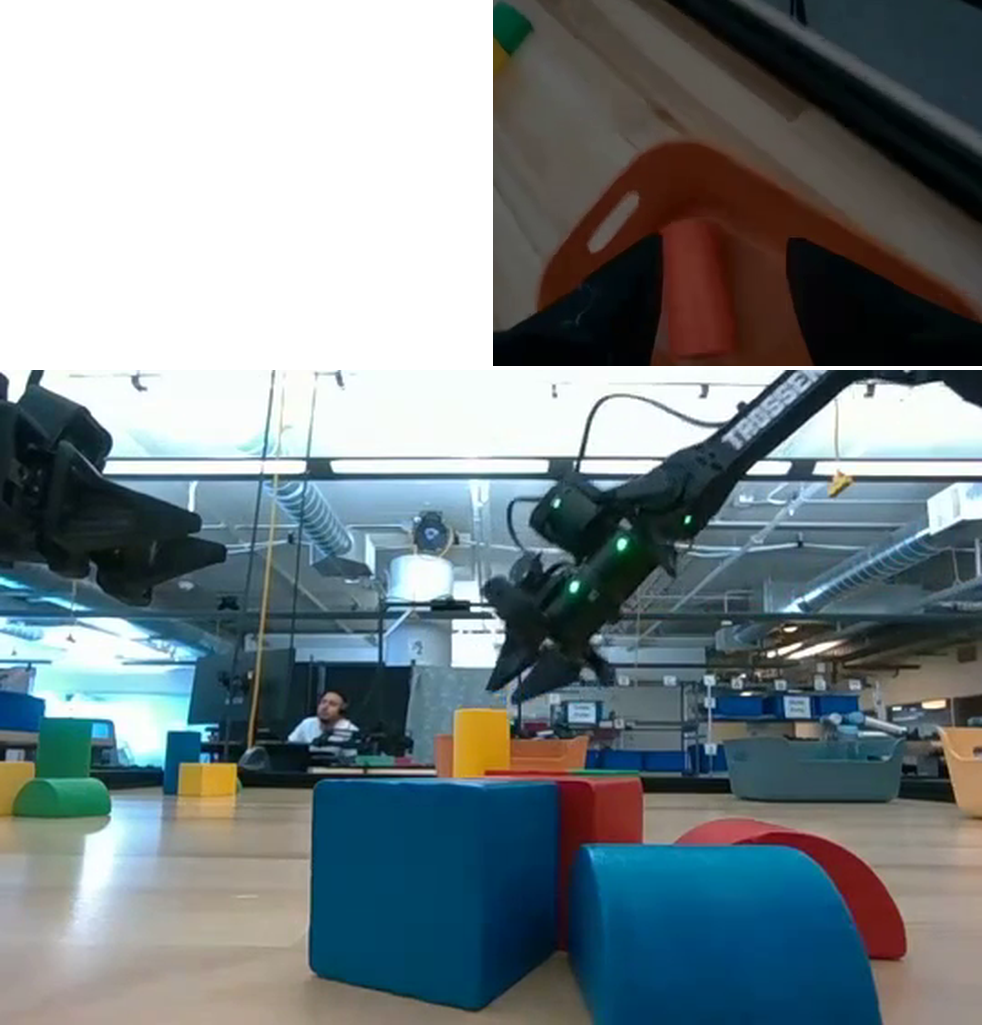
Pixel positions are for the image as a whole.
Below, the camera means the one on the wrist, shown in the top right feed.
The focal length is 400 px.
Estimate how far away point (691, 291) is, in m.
0.19
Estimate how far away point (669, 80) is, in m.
0.28
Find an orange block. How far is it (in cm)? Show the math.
Location: (696, 290)
Endpoints: (693, 219), (704, 357)
Apparent size = sqrt((704 - 693)**2 + (357 - 219)**2) = 138 px
Actual size ~ 6.3 cm
Depth = focal length * actual size / apparent size = 400 * 6.3 / 138 = 18.3 cm
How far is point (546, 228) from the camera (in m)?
0.26
